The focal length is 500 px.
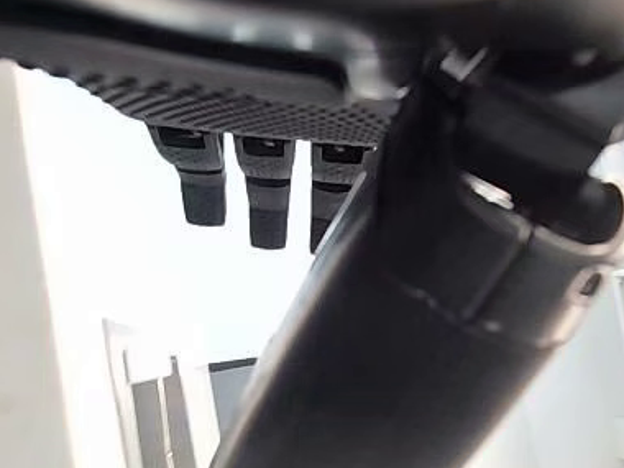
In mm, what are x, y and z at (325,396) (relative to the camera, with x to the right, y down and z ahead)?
(2, 21, 65)

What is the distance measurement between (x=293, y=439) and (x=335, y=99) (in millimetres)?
47

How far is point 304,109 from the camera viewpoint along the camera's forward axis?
0.243ft

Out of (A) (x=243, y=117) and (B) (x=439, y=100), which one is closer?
(B) (x=439, y=100)

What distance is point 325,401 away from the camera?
0.213 feet

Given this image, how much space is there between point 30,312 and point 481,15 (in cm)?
17.0

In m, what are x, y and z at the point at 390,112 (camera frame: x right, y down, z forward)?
(0.011, -0.017, 0.070)

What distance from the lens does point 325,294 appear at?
63 millimetres

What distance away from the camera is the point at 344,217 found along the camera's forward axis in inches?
2.58

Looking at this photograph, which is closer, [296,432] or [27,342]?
[296,432]

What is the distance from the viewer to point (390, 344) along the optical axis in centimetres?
5.9

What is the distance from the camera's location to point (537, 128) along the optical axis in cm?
5.2

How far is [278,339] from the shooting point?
0.069 metres

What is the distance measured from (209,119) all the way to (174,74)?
0.060ft

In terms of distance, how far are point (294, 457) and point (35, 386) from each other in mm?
131

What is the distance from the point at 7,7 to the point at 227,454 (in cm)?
6.5

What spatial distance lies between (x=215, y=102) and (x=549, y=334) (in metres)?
0.056

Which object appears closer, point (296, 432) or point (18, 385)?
point (296, 432)

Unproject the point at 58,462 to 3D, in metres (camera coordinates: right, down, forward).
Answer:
(-0.081, 0.074, 0.163)

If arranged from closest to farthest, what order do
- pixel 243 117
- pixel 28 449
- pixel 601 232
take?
pixel 601 232
pixel 243 117
pixel 28 449

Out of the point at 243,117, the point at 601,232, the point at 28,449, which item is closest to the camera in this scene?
the point at 601,232

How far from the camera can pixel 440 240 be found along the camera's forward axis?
54 millimetres

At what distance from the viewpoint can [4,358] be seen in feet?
0.549
